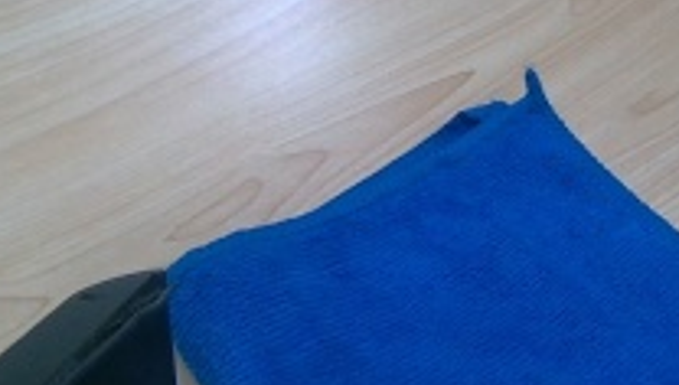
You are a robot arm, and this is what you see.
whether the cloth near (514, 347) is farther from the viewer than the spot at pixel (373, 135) No
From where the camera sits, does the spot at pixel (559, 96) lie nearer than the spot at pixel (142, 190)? No
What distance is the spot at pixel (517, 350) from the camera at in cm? 19.1cm
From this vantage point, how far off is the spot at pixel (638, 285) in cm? 20.7cm
